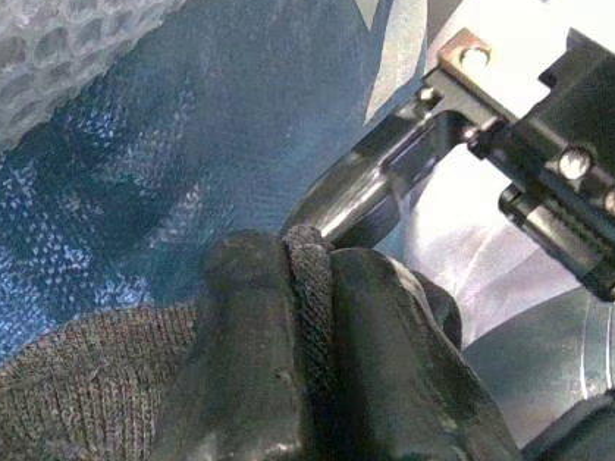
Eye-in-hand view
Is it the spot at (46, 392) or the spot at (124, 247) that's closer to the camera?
the spot at (46, 392)
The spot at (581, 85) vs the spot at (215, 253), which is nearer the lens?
the spot at (215, 253)
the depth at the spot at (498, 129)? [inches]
5.4 inches
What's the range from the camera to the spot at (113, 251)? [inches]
7.4 inches
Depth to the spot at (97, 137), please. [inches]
6.0 inches
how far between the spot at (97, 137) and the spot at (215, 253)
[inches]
3.2 inches
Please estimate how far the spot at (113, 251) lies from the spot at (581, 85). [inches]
5.4 inches
